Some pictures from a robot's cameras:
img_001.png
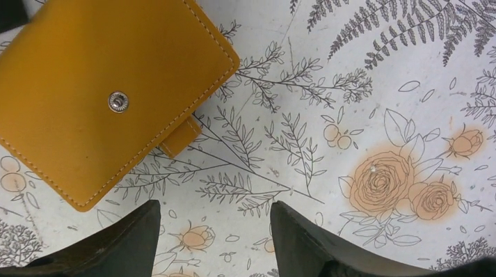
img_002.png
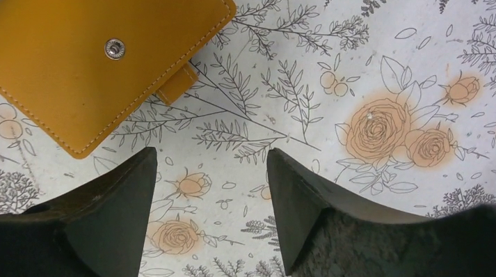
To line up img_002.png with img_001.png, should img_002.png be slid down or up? down
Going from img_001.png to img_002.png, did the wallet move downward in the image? no
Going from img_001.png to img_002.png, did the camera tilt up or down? down
